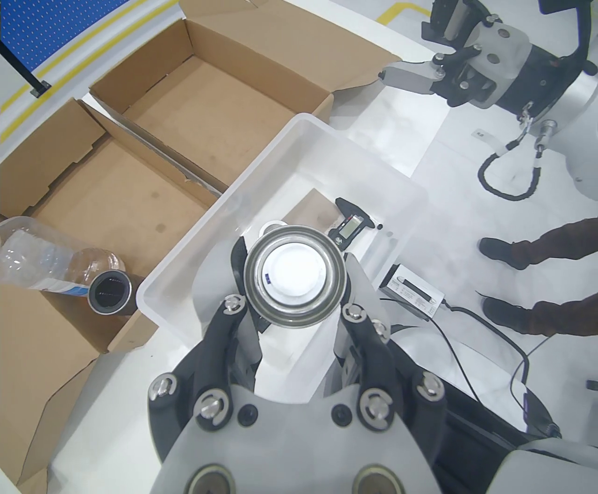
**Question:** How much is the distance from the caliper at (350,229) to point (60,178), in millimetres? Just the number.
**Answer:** 478

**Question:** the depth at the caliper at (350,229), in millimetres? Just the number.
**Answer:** 331

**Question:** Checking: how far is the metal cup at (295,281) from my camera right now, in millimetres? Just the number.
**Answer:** 100

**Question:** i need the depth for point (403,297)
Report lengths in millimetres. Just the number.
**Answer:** 947

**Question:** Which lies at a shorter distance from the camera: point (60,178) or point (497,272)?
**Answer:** point (60,178)

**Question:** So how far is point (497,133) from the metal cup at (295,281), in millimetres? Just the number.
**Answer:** 1953

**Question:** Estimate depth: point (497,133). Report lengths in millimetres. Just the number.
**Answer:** 1327

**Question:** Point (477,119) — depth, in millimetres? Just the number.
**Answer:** 1348

